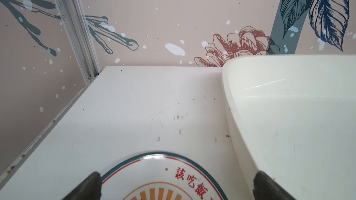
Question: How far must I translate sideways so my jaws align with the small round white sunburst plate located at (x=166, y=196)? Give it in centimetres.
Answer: Taken left-right from the claw, the small round white sunburst plate located at (x=166, y=196) is located 1.1 cm left.

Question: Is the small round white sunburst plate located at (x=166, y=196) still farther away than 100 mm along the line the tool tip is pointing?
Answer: nope

